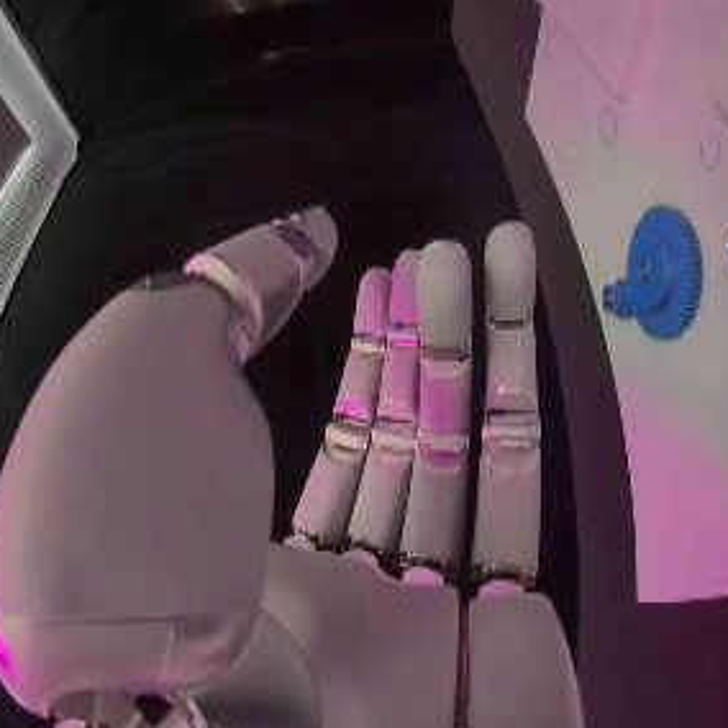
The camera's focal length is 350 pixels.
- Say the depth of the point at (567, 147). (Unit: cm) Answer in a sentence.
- Measured from the camera, the point at (567, 147) is 27.7 centimetres away.
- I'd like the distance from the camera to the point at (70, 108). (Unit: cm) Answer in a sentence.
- The point at (70, 108) lies at roughly 110.9 centimetres from the camera.
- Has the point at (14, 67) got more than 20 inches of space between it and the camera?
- yes
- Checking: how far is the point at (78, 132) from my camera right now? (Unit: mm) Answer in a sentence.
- The point at (78, 132) lies at roughly 1142 millimetres from the camera.
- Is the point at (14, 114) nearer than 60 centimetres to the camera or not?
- no
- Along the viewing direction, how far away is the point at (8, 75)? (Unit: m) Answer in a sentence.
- The point at (8, 75) is at a depth of 0.789 metres.
